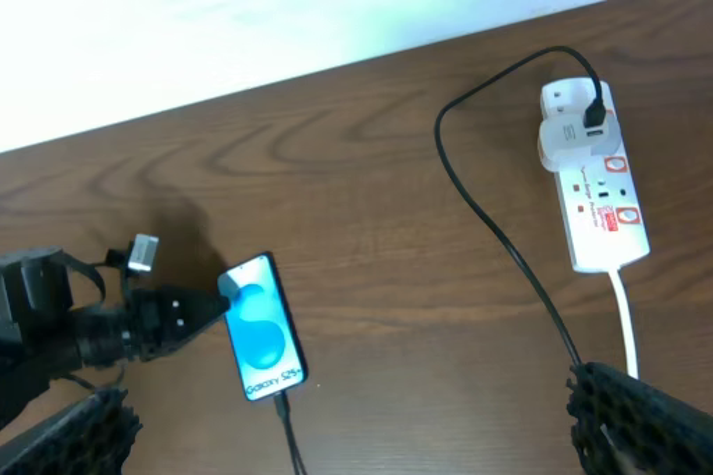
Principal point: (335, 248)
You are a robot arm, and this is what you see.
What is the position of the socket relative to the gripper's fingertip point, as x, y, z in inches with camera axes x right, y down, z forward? (10.1, -3.9, 13.6)
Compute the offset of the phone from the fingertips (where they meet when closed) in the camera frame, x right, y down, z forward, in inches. (-2.8, 3.6, 16.2)
